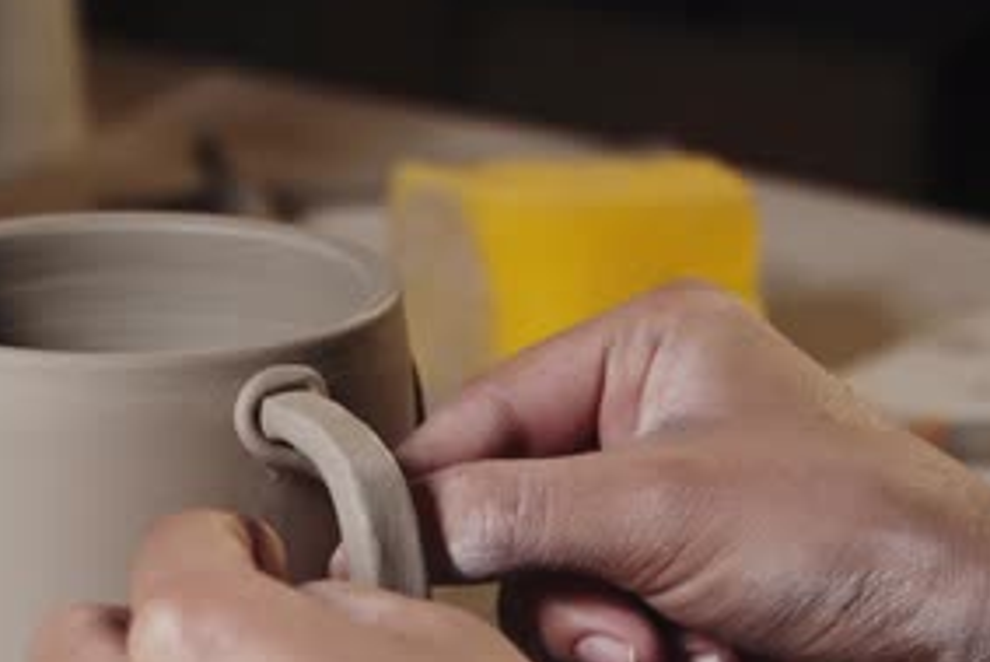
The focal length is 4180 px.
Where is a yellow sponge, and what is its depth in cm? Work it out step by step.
Position in the image: (557, 246)
Opposite edges: (404, 278), (753, 208)
Size in the image = √((753 − 404)² + (278 − 208)²) = 356 px
Physical size ≈ 7.6 cm
Depth = focal length × physical size / size in the image = 4180 × 7.6 / 356 = 89.2 cm
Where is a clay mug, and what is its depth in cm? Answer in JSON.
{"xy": [89, 439], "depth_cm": 68.7}
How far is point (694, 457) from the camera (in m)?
0.69
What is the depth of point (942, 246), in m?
1.07
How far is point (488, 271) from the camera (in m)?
0.89
